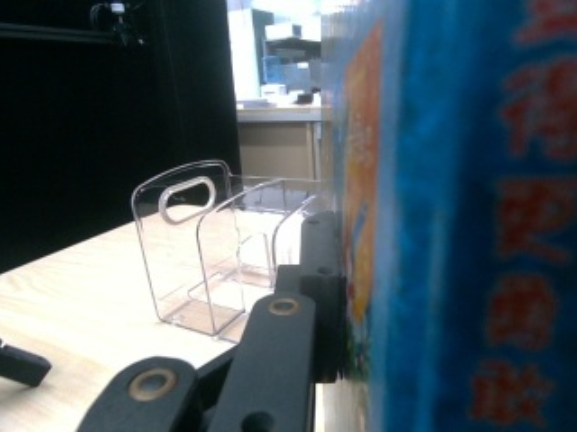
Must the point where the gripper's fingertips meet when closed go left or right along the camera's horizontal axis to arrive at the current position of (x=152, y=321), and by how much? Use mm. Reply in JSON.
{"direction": "left", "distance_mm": 160}

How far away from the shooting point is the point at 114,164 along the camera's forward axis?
1.59m

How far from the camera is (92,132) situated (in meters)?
1.50

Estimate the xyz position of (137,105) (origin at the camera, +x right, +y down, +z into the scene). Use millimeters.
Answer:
(-615, -456, 1647)

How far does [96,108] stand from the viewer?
150.9 cm

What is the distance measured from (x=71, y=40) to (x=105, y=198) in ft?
1.87

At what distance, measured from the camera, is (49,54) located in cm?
134.8

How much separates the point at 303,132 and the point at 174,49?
63.9 cm

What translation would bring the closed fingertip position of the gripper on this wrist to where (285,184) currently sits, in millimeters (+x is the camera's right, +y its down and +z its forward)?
(-18, -42, 336)

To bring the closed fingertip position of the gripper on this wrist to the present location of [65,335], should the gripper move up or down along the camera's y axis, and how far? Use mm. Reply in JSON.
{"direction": "down", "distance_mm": 117}

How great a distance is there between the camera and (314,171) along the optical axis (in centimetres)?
185.2

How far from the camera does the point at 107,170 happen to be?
1.57 metres

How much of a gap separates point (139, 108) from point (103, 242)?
3.774 ft

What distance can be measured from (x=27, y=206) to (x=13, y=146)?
0.19m

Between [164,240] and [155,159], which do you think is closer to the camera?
[164,240]

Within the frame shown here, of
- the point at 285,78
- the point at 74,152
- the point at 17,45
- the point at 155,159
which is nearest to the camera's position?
the point at 17,45

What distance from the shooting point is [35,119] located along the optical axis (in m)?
1.31

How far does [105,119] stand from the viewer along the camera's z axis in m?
1.54

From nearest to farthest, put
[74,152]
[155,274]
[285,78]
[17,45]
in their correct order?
[155,274] < [17,45] < [74,152] < [285,78]

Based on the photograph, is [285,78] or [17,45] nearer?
[17,45]

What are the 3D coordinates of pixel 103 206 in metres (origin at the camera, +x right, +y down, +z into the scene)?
(-0.713, -0.039, 1.564)

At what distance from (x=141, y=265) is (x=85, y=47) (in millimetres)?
1242

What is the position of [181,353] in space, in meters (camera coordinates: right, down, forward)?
(-0.099, 0.128, 0.370)

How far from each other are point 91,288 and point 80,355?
144 mm

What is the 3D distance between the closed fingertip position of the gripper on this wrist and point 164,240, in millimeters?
328

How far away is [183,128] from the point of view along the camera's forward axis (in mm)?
1666

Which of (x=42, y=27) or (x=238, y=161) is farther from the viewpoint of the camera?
(x=238, y=161)
